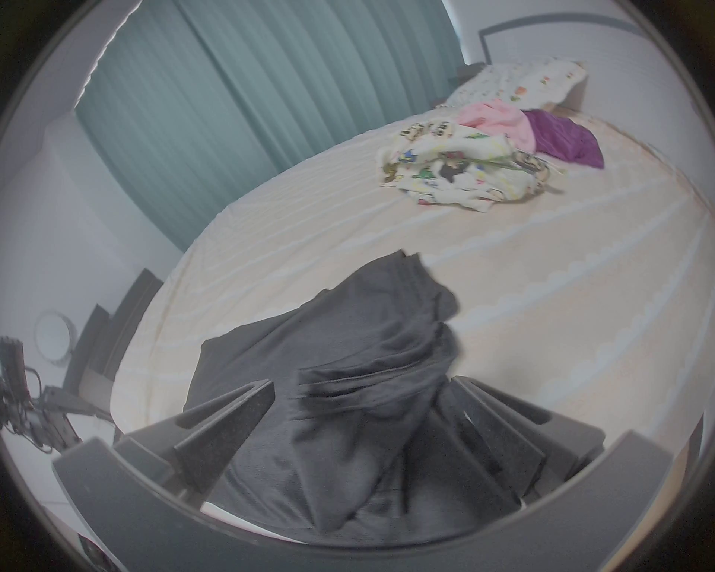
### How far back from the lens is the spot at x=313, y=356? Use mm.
Looks like 156 millimetres.

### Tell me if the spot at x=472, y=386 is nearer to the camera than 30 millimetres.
no

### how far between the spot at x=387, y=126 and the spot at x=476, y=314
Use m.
Close to 1.148 metres.

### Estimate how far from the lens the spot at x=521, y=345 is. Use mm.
I'd estimate 114 millimetres.

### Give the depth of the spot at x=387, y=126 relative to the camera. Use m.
0.856 metres or so.

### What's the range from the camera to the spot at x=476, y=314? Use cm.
About 14.4 centimetres.

